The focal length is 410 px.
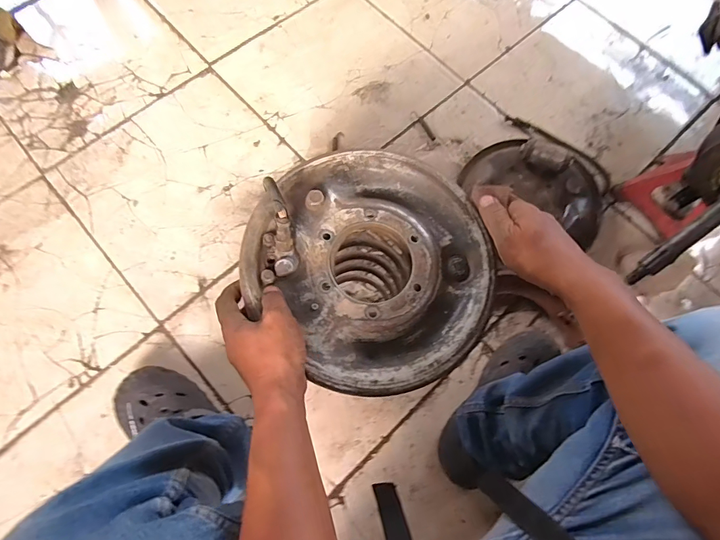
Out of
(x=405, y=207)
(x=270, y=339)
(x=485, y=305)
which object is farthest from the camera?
(x=405, y=207)

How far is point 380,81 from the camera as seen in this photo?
2.967ft

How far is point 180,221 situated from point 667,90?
1.116 m

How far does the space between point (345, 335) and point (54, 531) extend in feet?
0.870

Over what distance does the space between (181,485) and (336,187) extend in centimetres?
33.4

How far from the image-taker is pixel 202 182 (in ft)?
2.676

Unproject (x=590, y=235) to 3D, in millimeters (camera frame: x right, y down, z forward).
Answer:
(427, -64, 760)

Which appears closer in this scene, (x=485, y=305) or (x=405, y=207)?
(x=485, y=305)

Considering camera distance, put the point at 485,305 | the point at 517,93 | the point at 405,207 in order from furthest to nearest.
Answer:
the point at 517,93 → the point at 405,207 → the point at 485,305

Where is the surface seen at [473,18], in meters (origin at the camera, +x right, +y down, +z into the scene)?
(0.272, -0.600, 0.977)

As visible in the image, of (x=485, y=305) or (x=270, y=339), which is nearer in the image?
(x=270, y=339)

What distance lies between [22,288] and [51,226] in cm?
12.3

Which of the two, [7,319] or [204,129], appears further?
[204,129]

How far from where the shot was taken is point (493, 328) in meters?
0.756

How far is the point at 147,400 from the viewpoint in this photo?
63.2 cm

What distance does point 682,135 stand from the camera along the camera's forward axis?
35.89 inches

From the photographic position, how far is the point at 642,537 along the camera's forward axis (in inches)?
12.91

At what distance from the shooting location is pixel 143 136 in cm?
83.9

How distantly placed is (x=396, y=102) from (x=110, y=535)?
0.861 metres

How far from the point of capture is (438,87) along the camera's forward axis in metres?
0.912

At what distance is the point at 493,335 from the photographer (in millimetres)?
750

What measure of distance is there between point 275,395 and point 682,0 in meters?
1.385

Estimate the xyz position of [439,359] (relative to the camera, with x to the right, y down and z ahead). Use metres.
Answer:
(0.081, 0.091, 0.419)
